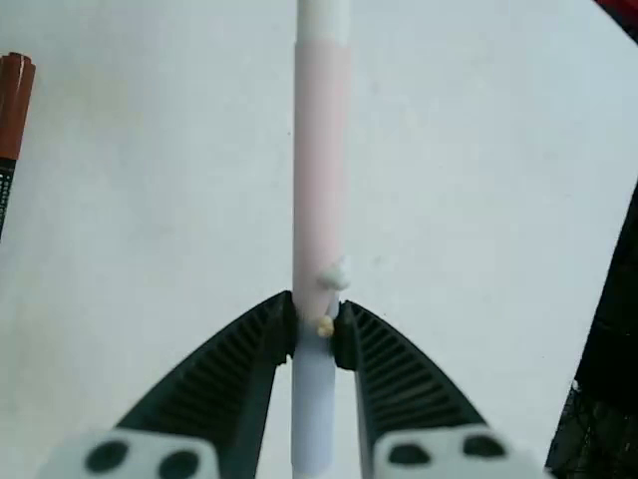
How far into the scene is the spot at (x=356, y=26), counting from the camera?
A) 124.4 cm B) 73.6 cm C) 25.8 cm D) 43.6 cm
C)
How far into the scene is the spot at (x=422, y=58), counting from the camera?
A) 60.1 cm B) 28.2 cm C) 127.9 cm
B)
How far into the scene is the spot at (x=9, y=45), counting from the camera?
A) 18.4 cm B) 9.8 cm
A)
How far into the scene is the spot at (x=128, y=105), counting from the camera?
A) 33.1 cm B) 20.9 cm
B)
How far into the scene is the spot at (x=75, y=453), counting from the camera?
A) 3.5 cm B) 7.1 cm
B)
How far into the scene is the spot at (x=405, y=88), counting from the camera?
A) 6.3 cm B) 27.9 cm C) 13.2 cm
B)
